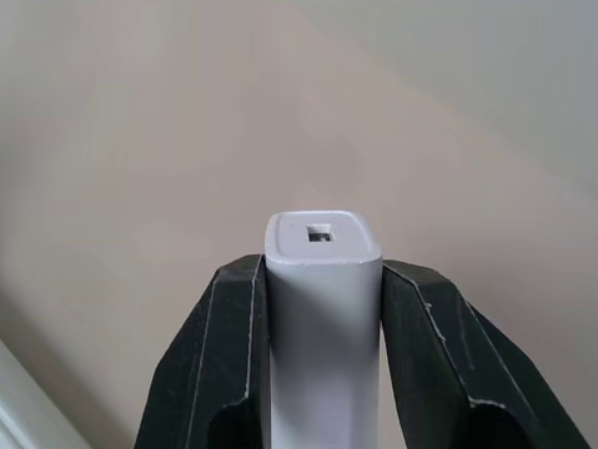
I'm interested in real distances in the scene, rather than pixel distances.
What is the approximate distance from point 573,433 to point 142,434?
0.05 meters

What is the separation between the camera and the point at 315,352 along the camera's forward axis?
3.64 inches

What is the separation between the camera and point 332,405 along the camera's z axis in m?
0.10

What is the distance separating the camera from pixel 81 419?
0.617 ft

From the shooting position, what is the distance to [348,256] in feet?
0.29

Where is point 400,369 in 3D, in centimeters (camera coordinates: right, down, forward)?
(1.7, 2.5, 8.5)

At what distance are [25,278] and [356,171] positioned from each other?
0.15m

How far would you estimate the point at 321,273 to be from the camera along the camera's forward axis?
0.09m

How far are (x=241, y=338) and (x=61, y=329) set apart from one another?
0.540 ft

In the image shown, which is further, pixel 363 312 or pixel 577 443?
pixel 363 312

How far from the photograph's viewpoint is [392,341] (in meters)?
0.09

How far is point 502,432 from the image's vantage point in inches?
2.46

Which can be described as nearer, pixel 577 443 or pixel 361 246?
pixel 577 443

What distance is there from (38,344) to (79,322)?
0.02 m

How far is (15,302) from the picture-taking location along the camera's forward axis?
0.20m

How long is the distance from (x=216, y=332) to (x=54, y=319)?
6.48 inches

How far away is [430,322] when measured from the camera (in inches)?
2.81

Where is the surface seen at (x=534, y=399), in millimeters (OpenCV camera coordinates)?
(30, 22, 64)

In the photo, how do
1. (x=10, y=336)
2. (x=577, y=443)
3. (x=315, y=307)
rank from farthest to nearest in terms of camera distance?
(x=10, y=336) → (x=315, y=307) → (x=577, y=443)

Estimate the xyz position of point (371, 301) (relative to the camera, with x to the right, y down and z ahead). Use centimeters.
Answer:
(1.3, 1.4, 9.2)

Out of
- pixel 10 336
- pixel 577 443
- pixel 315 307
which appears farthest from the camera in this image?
pixel 10 336

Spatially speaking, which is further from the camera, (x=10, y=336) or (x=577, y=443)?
(x=10, y=336)

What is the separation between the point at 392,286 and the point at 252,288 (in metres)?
0.03
